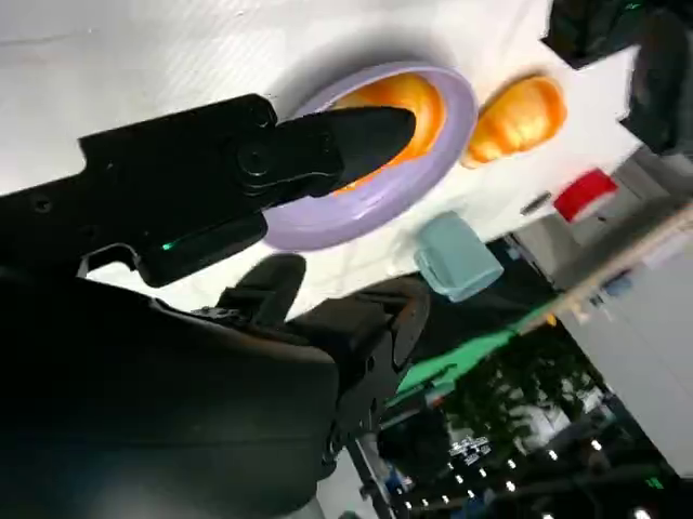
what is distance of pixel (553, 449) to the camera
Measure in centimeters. The camera is 361.0 cm from pixel (553, 449).
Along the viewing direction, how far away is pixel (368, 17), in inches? Close to 9.4 in.
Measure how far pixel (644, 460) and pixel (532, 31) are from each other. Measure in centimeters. Best guess: 409.9 cm.
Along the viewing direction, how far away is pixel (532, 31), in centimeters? I'd estimate 32.0 cm.
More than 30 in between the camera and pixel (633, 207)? Yes.
